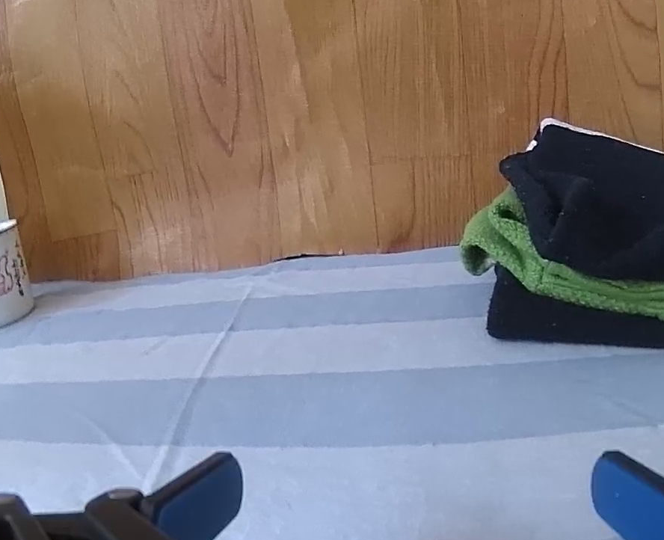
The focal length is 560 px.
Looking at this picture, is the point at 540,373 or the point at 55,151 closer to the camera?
the point at 540,373

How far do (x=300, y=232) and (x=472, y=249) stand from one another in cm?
22.9

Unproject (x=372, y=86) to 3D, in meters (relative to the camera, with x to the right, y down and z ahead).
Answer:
(0.031, -0.162, 0.470)

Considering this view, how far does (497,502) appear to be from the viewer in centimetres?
17.8

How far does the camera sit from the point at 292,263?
1.624 feet

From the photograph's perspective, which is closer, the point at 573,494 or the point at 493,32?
the point at 573,494

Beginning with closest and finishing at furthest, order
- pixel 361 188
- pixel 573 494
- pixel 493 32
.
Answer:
1. pixel 573 494
2. pixel 493 32
3. pixel 361 188

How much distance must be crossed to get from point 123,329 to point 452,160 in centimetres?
30.8

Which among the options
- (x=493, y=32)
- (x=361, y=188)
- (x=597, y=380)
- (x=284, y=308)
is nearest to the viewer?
(x=597, y=380)

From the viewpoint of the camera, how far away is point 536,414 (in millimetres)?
221

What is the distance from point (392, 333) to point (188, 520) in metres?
0.22

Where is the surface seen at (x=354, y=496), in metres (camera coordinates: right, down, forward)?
(0.007, 0.084, 0.195)

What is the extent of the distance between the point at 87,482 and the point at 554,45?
1.535 ft

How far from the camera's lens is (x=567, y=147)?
328mm

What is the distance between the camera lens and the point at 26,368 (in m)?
0.36

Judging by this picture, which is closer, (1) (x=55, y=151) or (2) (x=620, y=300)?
(2) (x=620, y=300)

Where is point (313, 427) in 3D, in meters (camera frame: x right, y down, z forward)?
(-0.009, 0.070, 0.242)

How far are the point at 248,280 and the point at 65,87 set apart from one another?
287 millimetres

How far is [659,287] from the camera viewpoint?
0.794ft

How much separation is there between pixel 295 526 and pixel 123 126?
447 mm

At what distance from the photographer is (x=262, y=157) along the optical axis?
0.51 meters

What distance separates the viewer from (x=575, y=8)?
0.41m

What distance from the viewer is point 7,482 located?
0.23 m
